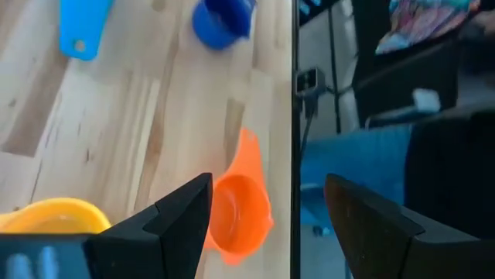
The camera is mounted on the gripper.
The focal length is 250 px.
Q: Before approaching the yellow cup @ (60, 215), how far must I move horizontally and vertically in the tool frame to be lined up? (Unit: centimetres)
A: left 16.0 / down 6.7
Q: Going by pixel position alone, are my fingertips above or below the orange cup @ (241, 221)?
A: above
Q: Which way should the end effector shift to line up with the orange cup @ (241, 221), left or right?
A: left
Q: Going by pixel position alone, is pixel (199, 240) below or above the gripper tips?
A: below
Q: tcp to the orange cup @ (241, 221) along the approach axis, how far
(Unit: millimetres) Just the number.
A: 158
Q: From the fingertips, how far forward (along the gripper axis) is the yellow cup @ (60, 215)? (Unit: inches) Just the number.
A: 2.7
